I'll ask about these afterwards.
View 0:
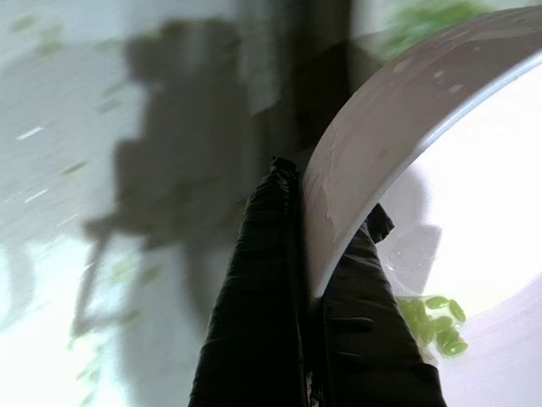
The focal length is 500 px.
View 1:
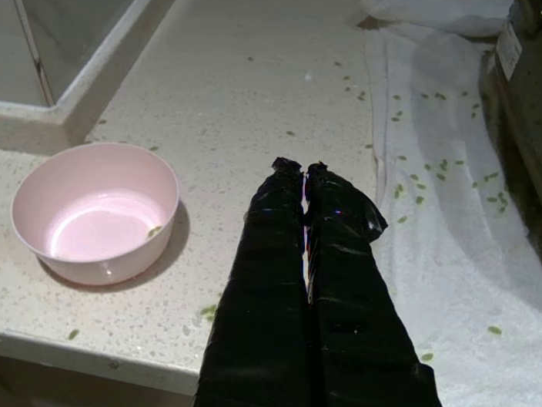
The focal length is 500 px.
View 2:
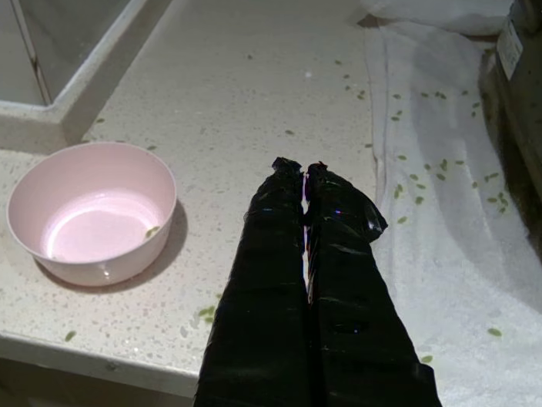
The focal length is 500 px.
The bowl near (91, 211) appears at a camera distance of 409 millimeters.
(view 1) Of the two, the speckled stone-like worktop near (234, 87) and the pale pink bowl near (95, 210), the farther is the speckled stone-like worktop.
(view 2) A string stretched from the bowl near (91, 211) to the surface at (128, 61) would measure 217 millimeters.
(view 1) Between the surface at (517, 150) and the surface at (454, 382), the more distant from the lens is the surface at (517, 150).
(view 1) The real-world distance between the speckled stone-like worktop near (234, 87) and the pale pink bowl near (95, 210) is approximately 219 millimeters.
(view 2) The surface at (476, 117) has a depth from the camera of 523 millimeters.
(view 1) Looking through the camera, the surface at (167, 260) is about 391 millimeters away.
